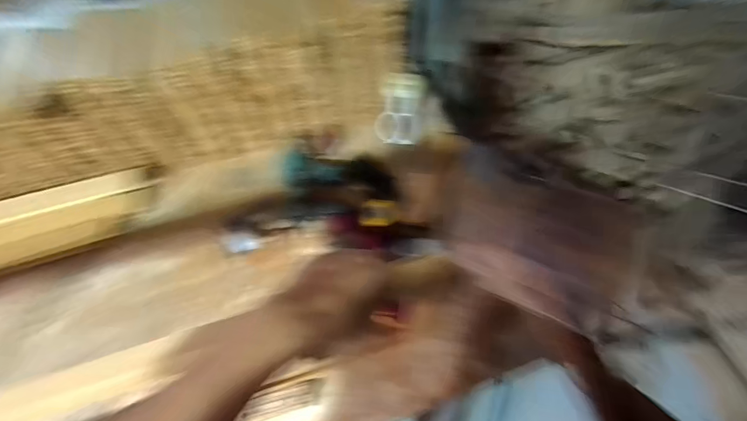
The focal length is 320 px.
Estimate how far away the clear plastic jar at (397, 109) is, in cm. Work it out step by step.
Edges: (399, 72), (399, 145)
Actual span ≈ 16.8 cm
Span in pixels = 145 − 72 = 73 px
Depth = focal length × actual span / span in pixels = 320 × 16.8 / 73 = 73.6 cm
